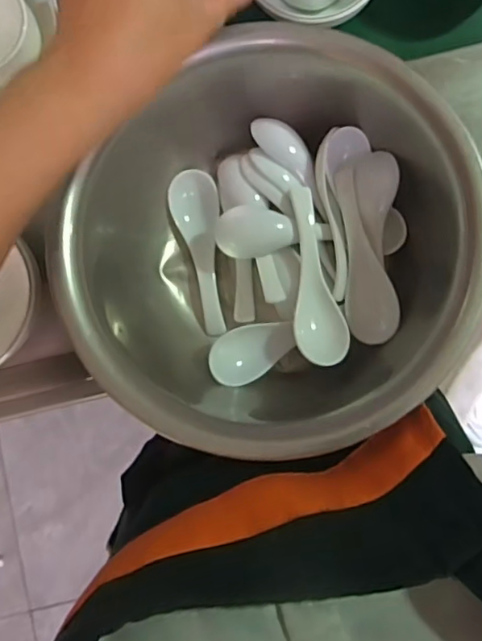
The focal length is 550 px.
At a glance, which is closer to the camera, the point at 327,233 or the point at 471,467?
the point at 471,467

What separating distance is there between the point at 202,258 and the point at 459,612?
262 millimetres

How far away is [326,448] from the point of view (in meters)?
0.301

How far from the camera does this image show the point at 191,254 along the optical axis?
40.5cm

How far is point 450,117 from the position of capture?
0.981ft

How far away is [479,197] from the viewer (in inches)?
11.76

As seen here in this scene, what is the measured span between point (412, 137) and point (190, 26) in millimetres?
157

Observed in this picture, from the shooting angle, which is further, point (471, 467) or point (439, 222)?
point (439, 222)

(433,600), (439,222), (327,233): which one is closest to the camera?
(433,600)

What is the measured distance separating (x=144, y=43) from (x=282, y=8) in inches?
8.78

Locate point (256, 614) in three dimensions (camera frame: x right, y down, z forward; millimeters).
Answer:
(8, 111, 232)

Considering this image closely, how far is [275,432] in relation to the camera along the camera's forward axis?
0.998 ft

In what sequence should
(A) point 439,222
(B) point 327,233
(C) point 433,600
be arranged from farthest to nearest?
(B) point 327,233, (A) point 439,222, (C) point 433,600

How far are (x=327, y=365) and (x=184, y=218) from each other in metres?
0.147

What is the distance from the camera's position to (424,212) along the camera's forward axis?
353mm

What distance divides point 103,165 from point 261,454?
20.4cm

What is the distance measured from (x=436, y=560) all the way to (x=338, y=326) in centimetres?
17.3

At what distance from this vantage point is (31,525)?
1.397 metres

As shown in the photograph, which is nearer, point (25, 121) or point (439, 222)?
point (25, 121)

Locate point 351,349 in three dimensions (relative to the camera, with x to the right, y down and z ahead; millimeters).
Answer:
(76, 17, 375)

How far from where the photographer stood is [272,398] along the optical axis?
0.397 meters

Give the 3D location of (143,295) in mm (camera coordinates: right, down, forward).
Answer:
(-65, -21, 383)

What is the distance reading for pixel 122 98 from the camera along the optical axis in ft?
0.816
